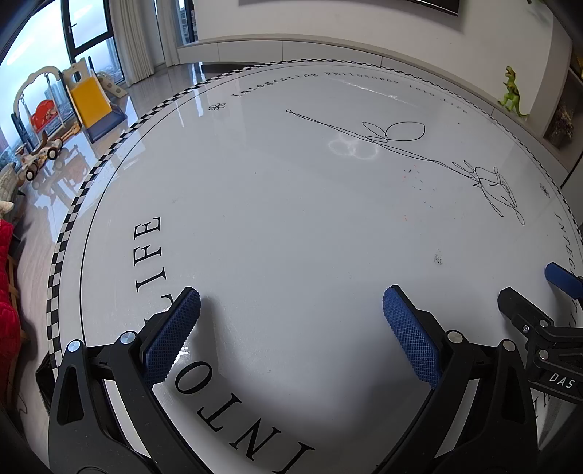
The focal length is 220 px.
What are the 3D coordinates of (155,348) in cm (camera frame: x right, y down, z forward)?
(-5.0, 4.1, 6.3)

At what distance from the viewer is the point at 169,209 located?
0.152m

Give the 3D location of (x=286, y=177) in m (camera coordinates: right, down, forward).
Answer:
(-0.005, -0.043, 0.166)

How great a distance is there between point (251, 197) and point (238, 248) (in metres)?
0.041

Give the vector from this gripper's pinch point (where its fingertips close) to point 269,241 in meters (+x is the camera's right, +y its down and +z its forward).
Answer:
(-0.014, -0.030, 0.005)

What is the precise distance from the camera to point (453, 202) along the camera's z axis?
0.154m

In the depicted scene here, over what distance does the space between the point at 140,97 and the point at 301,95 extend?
2.250 m

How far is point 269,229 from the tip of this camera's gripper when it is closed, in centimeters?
4.2

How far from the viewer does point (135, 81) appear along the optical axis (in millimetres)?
1889

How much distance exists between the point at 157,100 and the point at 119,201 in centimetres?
184.3

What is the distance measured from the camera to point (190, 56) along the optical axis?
140.3cm

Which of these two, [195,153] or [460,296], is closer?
[460,296]

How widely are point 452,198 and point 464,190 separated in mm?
25

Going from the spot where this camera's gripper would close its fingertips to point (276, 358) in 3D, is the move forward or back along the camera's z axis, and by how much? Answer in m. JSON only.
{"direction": "back", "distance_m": 0.032}

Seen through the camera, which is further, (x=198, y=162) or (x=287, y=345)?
(x=198, y=162)

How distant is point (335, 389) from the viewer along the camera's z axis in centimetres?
9.0

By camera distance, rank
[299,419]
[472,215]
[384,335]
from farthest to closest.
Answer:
[472,215] → [384,335] → [299,419]

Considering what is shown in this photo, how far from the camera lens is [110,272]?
0.403 ft

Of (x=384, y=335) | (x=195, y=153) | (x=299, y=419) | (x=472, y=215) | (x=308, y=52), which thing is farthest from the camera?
(x=308, y=52)

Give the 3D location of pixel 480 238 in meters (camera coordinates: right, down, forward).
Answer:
(0.149, 0.004, 0.134)

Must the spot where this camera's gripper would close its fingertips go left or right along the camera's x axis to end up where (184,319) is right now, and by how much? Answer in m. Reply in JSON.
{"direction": "left", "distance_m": 0.050}

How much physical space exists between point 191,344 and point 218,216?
0.084 meters

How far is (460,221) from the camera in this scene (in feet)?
0.469

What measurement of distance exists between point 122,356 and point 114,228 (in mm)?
138

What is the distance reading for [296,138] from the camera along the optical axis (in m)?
0.194

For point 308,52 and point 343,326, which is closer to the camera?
point 343,326

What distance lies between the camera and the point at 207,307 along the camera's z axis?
4.44 inches
